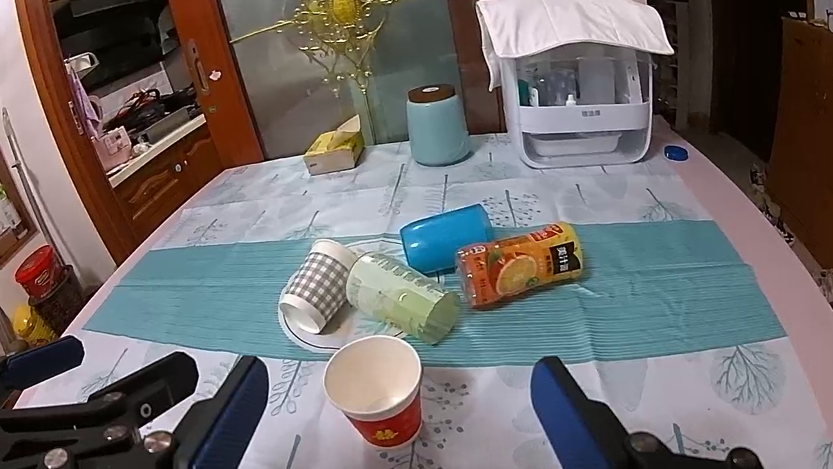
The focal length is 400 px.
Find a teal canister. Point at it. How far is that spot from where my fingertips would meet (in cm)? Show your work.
Where the fingertips would meet: pixel (403, 362), depth ~ 12.9 cm
Teal canister: pixel (439, 139), depth ~ 68.4 cm
Forward = object depth - fingertip depth = 68.4 - 12.9 = 55.5 cm
Right of the fingertips ~ 6.9 cm
Down from the fingertips ~ -23.9 cm
Straight-line distance = sqrt(forward**2 + right**2 + down**2) = sqrt(55.5**2 + 6.9**2 + (-23.9)**2) = 60.8 cm
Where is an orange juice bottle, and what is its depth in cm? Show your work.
Position in the image: (496, 270)
Opposite edges: (512, 237), (528, 289)
Size in the image = sqrt((528 - 512)**2 + (289 - 237)**2) = 54 px
True size ~ 5.5 cm
Distance = focal length * true size / size in the image = 400 * 5.5 / 54 = 40.7 cm
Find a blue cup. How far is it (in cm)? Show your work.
Position in the image: (431, 241)
Opposite edges: (405, 253), (492, 228)
Size in the image = sqrt((492 - 405)**2 + (253 - 228)**2) = 91 px
True size ~ 10.1 cm
Distance = focal length * true size / size in the image = 400 * 10.1 / 91 = 44.4 cm
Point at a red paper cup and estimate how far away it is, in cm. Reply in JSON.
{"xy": [374, 375], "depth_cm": 28.0}
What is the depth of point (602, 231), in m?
0.469
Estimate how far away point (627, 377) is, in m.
0.295
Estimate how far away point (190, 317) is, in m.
0.482
